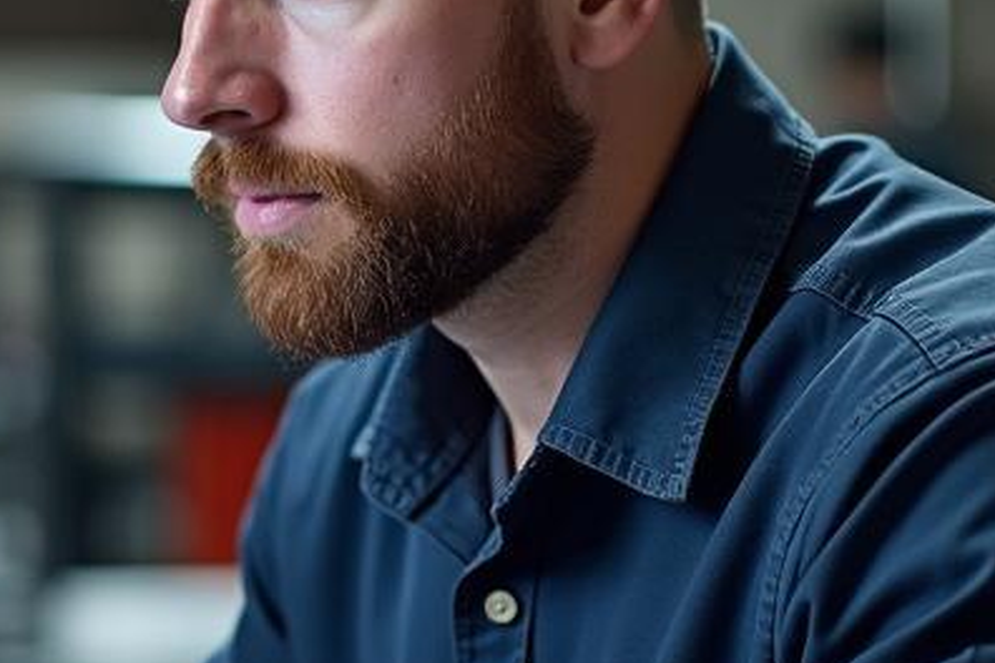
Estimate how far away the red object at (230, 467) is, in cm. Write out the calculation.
Edge pixels: (234, 389), (184, 565)
Physical size ≈ 22.6 cm
Apparent size = √((234 − 184)² + (565 − 389)²) = 183 px
Focal length ≈ 3230 px
Depth = focal length × physical size ÷ apparent size = 3230 × 22.6 ÷ 183 = 398.9 cm
